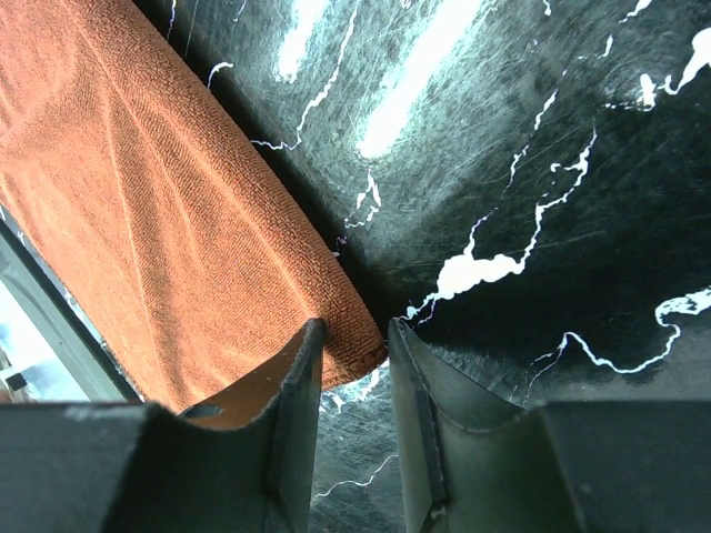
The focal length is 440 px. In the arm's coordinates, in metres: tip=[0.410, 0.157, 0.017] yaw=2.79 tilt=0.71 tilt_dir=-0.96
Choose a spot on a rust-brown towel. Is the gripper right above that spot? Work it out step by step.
Rust-brown towel: at (144, 197)
Spot straight below the gripper: (354, 327)
Offset right in the picture ~ -0.128 m
Offset up in the picture ~ 0.022 m
Picture right, in the arm's axes = (cos(yaw), sin(yaw)) = (cos(2.79), sin(2.79)) = (-0.939, 0.344)
Picture up, in the arm's axes = (-sin(yaw), cos(yaw)) = (-0.344, -0.939)
Move = offset right * picture right + offset up * picture up = -0.128 * (-0.939, 0.344) + 0.022 * (-0.344, -0.939) = (0.113, -0.065) m
Target = tip + move = (0.410, 0.157) + (0.113, -0.065) = (0.523, 0.092) m
Length of the move = sqrt(0.113**2 + (-0.065)**2) = 0.130 m
Lined up (within 0.02 m)? 0.130 >= 0.02, so no
